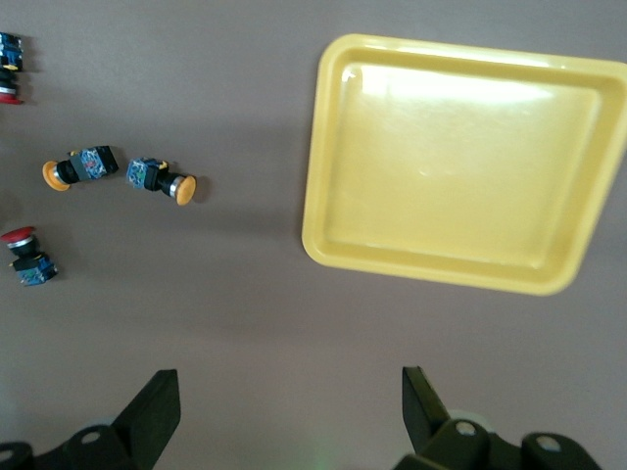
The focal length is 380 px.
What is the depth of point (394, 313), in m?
0.519
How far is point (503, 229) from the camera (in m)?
0.467
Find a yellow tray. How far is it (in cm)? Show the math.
Pixel: (461, 161)
Endpoints: (453, 283), (478, 48)
Size in pixels = sqrt((478 - 453)^2 + (283 - 48)^2) = 236 px
Real size ≈ 26.4 cm
Depth = focal length * real size / size in pixels = 380 * 26.4 / 236 = 42.5 cm
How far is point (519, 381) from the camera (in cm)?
53.6
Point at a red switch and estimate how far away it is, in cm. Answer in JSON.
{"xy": [27, 258], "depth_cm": 51.9}
